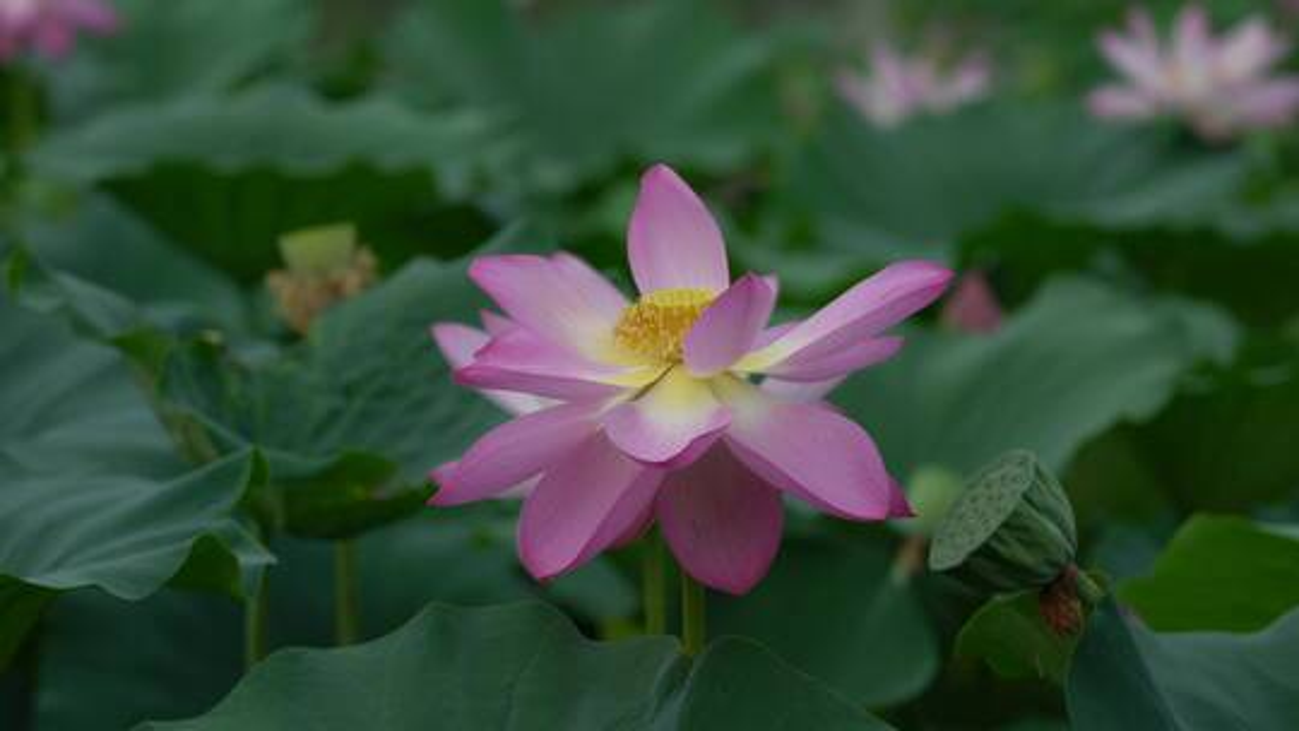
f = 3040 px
The span of the lotus flower center located at column 660, row 323 from edge to edge is 0.05 m.
The width across the pink lotus flower located at column 672, row 397 works out to 0.20 m.
Along the camera's viewing axis, the white lotus flower in background located at column 912, row 85 is 3.68 m out.
The range from the camera to the lotus stem located at column 345, row 595 is 1.72 m.
